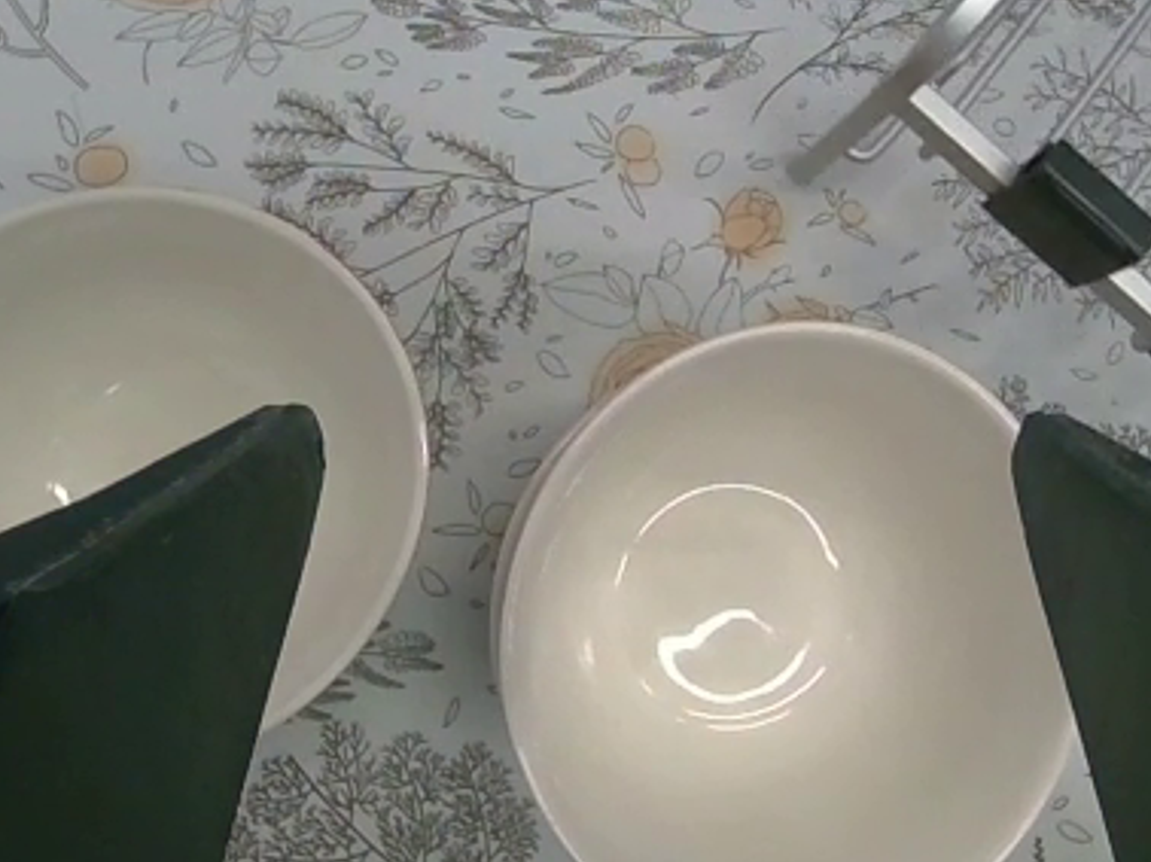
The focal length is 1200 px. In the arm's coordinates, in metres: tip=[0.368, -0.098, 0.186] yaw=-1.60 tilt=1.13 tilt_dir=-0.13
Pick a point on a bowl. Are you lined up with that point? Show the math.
Bowl: pixel (777, 671)
Spot straight below the gripper: (589, 487)
Gap right in the picture ≈ 0.052 m
Gap up in the picture ≈ -0.037 m
Picture right, in the arm's axes = (cos(yaw), sin(yaw)) = (cos(-1.60), sin(-1.60)) = (-0.029, -1.000)
Picture up, in the arm's axes = (-sin(yaw), cos(yaw)) = (1.000, -0.029)
Move = gap right · picture right + gap up · picture up = 0.052 · (-0.029, -1.000) + (-0.037) · (1.000, -0.029) = (-0.039, -0.051) m
Target = tip + move = (0.368, -0.098) + (-0.039, -0.051) = (0.329, -0.149) m
Distance to move = √((-0.039)² + (-0.051)²) = 0.064 m
Lined up (within 0.02 m)? 0.064 ≥ 0.02, so no
